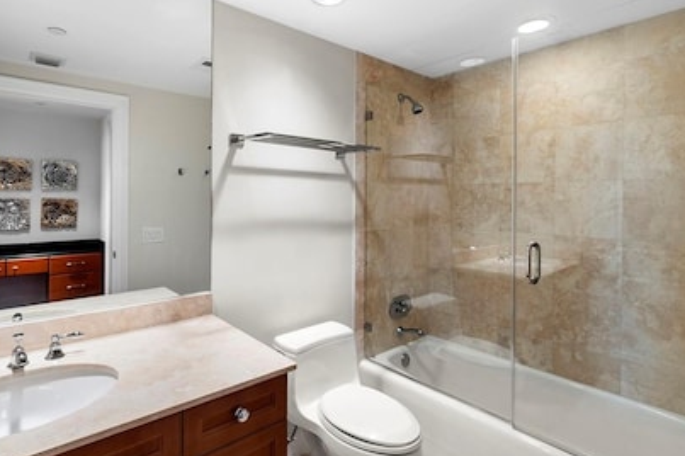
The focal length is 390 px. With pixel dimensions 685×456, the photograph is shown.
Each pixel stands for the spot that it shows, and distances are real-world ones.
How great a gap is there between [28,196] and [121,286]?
0.50m

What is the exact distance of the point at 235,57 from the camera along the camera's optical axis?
183cm

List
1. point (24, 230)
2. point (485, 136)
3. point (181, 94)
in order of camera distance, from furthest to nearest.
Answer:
point (485, 136), point (181, 94), point (24, 230)

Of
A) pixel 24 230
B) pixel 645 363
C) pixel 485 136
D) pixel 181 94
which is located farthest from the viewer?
pixel 485 136

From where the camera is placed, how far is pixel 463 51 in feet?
8.08

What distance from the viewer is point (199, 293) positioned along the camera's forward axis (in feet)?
5.90

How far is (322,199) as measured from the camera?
228 cm

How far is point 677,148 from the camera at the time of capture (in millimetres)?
2023

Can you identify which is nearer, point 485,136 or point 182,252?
point 182,252

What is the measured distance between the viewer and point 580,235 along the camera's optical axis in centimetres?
235

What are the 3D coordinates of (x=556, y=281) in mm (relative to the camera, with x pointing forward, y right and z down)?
(2426, 1228, 295)

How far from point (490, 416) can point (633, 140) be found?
1.58 metres

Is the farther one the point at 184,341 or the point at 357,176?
the point at 357,176

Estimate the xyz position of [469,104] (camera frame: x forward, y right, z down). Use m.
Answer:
(2.72, 0.86, -0.86)

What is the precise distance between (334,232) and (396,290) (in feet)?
2.19

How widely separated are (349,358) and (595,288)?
55.8 inches

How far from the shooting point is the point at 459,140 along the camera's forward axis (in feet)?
9.16

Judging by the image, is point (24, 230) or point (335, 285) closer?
point (24, 230)

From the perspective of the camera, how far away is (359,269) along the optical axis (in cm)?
252

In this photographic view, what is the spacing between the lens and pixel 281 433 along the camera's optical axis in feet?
4.43

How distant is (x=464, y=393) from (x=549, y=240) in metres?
1.02

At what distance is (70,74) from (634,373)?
9.84ft

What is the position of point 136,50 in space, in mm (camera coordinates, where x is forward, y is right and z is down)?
(1594, -909, -785)
